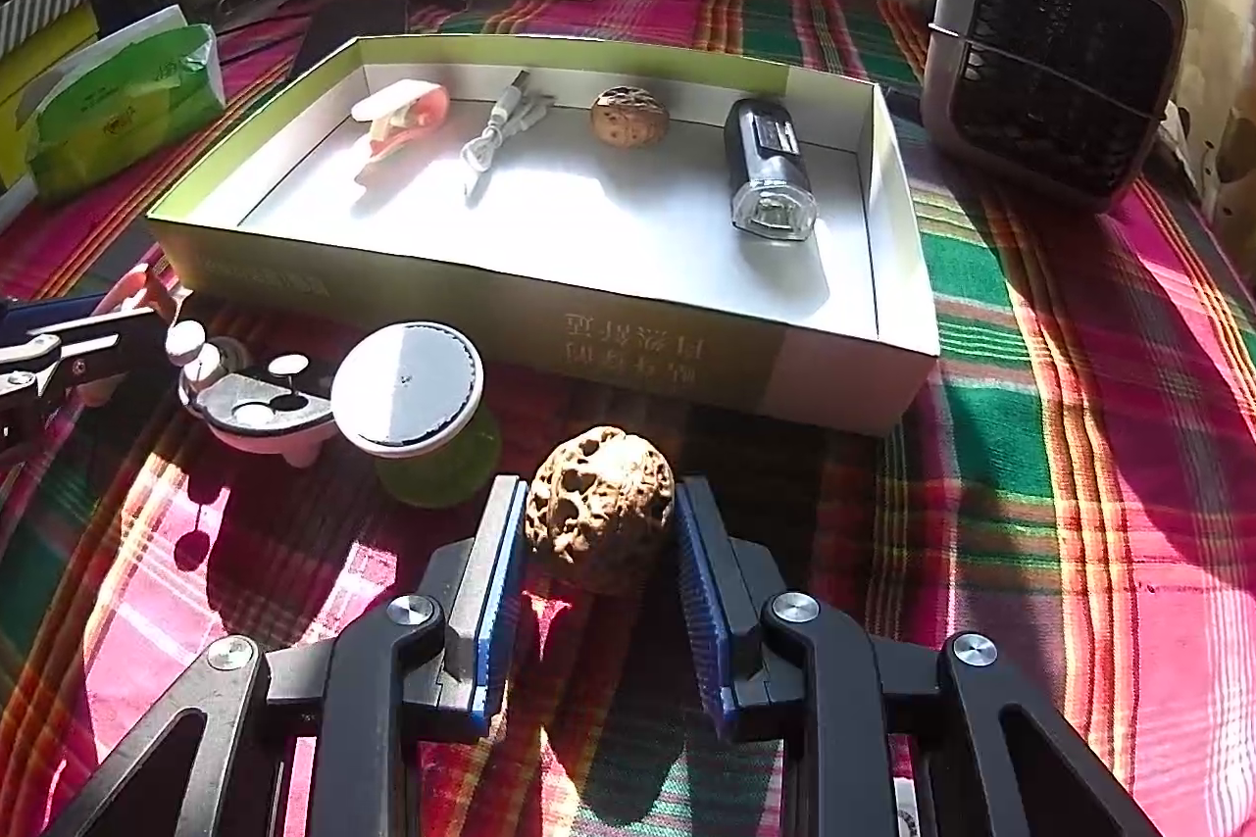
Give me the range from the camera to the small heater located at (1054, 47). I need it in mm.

172 mm

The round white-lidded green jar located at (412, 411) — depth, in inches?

5 in

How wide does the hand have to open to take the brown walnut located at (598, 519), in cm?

3 cm

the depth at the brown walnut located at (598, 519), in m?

0.10 m

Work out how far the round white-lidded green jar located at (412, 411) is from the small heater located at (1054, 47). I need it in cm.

27 cm

